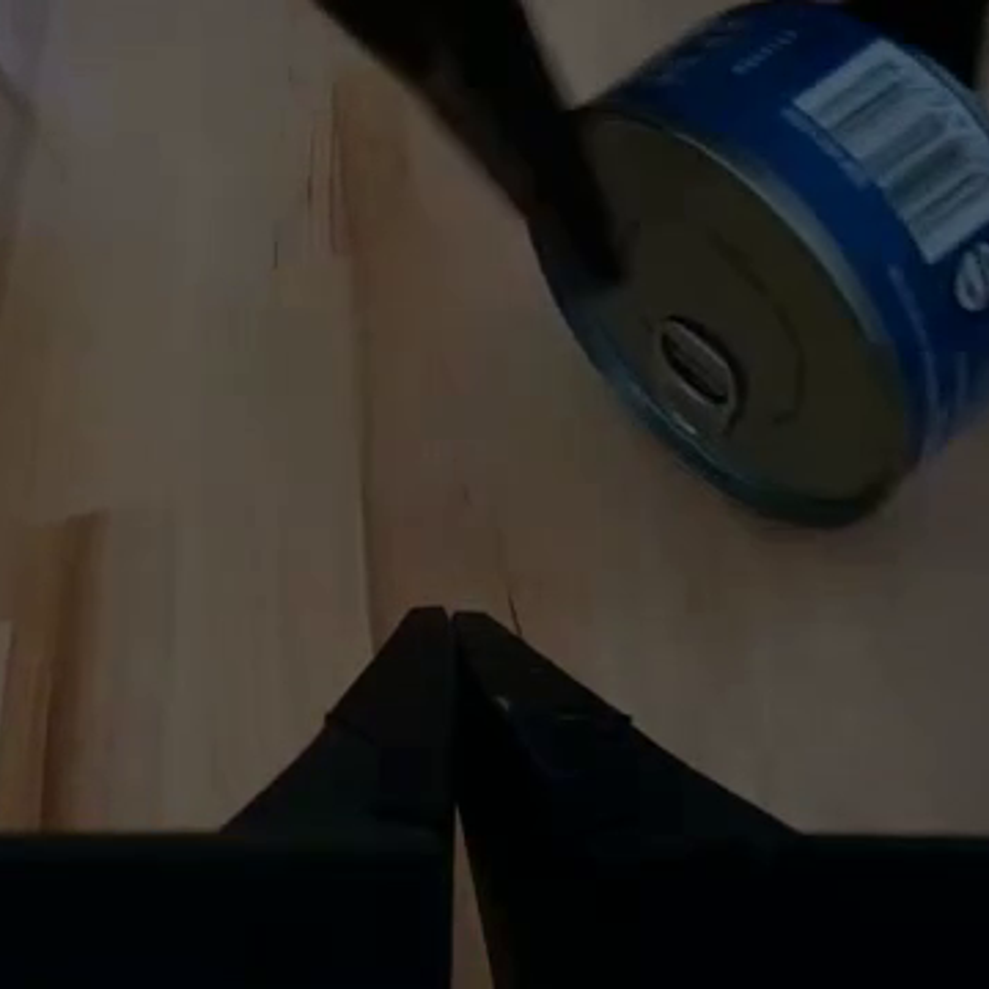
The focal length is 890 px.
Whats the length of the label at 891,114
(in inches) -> around 1.1in
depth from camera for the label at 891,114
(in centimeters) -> About 11.9cm.
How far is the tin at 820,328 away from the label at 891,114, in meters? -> roughly 0.030m
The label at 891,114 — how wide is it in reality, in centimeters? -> The label at 891,114: about 1.6cm.
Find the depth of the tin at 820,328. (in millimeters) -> Approximately 131mm.
